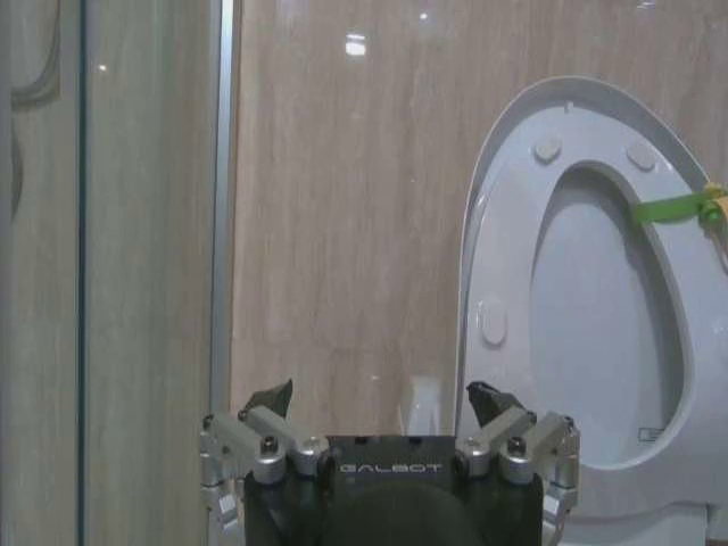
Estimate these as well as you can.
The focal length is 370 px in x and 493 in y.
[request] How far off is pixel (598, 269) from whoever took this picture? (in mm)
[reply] 516 mm
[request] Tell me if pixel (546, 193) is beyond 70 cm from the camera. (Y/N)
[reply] N
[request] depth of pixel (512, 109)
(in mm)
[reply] 518 mm
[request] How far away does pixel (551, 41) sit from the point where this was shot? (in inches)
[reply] 29.4 in
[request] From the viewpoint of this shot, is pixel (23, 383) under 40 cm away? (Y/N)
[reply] N
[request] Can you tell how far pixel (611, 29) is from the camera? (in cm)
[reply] 75.0 cm
